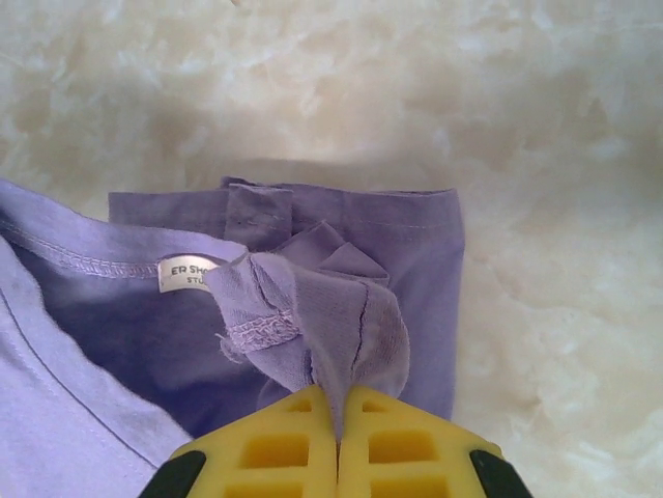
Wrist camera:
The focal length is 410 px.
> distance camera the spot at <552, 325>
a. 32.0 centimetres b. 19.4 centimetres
b
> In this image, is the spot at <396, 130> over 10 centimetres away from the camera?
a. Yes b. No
a
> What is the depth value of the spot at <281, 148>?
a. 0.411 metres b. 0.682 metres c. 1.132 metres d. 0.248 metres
d
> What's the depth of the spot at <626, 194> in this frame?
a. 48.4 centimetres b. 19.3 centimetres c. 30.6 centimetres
b
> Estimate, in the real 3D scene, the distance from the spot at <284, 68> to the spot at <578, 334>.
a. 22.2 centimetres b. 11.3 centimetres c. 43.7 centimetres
a
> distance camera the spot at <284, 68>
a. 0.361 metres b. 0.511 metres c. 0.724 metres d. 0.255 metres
d
